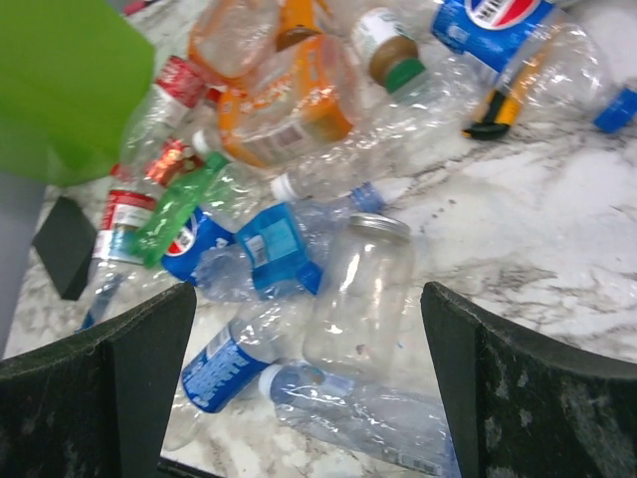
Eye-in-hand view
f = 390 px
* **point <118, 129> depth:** 566 mm
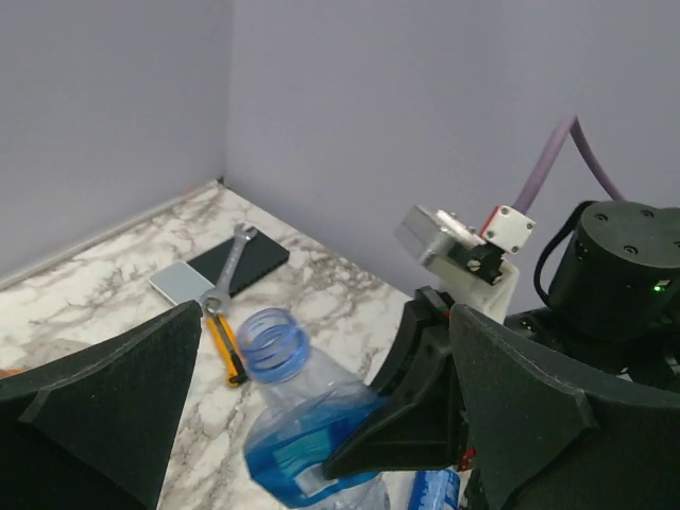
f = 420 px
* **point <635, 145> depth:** 544 mm
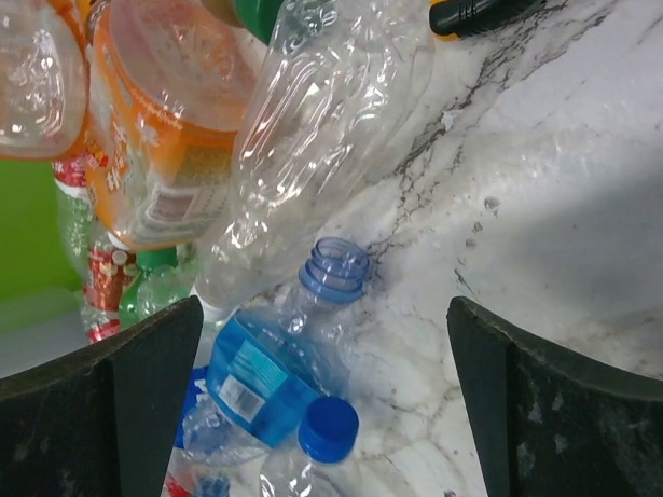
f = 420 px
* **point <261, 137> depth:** 168 mm
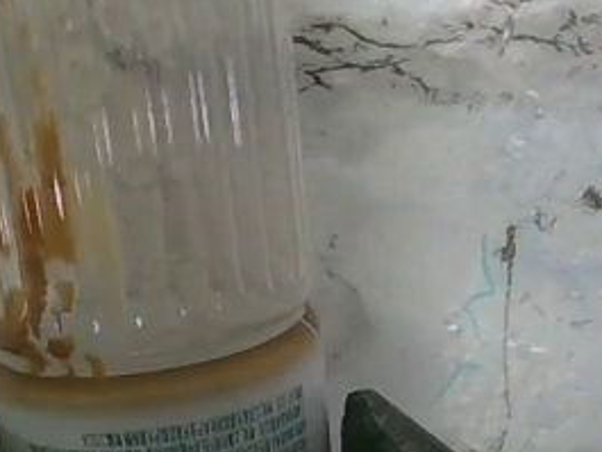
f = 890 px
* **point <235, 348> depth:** 123 mm
